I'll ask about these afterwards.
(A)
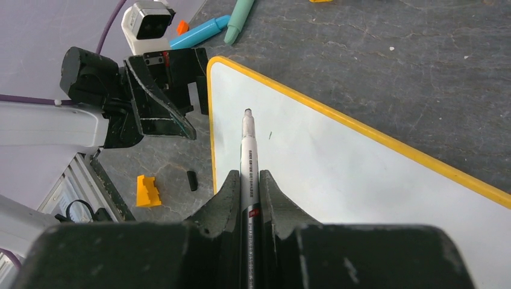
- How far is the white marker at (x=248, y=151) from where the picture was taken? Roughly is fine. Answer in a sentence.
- Looking through the camera, the white marker at (x=248, y=151) is about 5 in away.
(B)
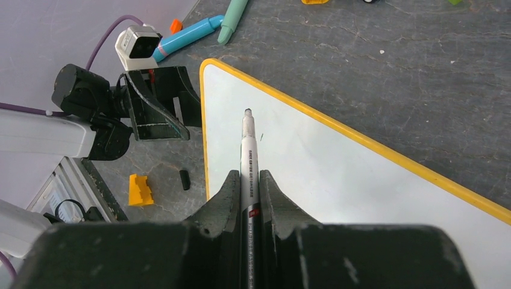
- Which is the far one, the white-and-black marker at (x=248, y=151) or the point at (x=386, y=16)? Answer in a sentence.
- Ranking the white-and-black marker at (x=248, y=151) and the point at (x=386, y=16) by depth, the farther comes out as the point at (x=386, y=16).
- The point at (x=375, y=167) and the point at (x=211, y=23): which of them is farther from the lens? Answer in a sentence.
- Of the point at (x=375, y=167) and the point at (x=211, y=23), the one farther from the camera is the point at (x=211, y=23).
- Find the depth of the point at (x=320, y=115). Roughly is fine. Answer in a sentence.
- From the viewpoint of this photo, the point at (x=320, y=115) is 8 in away.
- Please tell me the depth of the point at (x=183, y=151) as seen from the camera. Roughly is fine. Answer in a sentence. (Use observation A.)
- In camera coordinates, the point at (x=183, y=151) has a depth of 22 in.
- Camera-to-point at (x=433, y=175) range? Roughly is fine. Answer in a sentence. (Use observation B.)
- The point at (x=433, y=175) sits 6 in from the camera.
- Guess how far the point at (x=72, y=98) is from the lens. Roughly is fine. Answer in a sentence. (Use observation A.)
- The point at (x=72, y=98) appears at a camera distance of 13 in.
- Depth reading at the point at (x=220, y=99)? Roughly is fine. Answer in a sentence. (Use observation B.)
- The distance from the camera to the point at (x=220, y=99) is 12 in.
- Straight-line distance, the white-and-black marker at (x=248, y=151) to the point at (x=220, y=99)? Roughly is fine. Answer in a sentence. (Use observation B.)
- As the crow flies, the white-and-black marker at (x=248, y=151) to the point at (x=220, y=99) is 6 in.
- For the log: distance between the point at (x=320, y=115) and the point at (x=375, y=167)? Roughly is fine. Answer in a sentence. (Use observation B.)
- The Euclidean distance from the point at (x=320, y=115) to the point at (x=375, y=167) measures 2 in.
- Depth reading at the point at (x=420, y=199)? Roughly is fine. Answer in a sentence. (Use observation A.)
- The distance from the camera to the point at (x=420, y=199) is 7 in.
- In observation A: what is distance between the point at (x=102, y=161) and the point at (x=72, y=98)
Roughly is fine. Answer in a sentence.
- As the crow flies, the point at (x=102, y=161) to the point at (x=72, y=98) is 15 in.
